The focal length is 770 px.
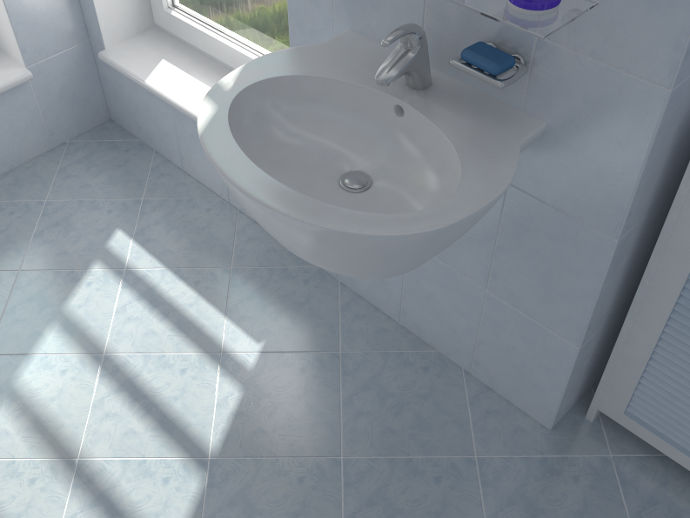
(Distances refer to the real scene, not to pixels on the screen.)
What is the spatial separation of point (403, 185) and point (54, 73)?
1.67 metres

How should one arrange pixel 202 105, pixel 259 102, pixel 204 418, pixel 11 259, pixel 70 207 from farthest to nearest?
pixel 70 207, pixel 11 259, pixel 204 418, pixel 259 102, pixel 202 105

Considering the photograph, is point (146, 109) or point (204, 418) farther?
point (146, 109)

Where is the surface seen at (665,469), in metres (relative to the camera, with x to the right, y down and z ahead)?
(0.78, 0.51, 1.90)

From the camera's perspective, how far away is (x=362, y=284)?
2254 millimetres

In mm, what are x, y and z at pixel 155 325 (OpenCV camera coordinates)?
(-551, 192, 2217)

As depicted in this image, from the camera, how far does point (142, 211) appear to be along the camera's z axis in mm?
2565

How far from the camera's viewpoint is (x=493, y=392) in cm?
206

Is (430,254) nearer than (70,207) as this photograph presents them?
Yes

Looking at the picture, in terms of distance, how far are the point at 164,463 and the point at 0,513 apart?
40cm

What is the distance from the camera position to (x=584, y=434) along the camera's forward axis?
197cm

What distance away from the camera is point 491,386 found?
6.74ft

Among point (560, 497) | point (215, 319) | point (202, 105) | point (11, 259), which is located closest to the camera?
point (202, 105)

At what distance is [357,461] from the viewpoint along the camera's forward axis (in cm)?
191

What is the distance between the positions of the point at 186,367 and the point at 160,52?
1.15 m

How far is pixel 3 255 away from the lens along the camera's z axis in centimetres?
242

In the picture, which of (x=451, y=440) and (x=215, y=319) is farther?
(x=215, y=319)

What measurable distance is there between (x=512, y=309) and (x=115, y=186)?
150 centimetres

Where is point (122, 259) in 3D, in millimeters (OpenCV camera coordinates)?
(-703, 0, 2410)

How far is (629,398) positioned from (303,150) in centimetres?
97

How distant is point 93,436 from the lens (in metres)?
1.95

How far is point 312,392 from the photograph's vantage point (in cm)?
205

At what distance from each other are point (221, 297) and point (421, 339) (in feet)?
1.99
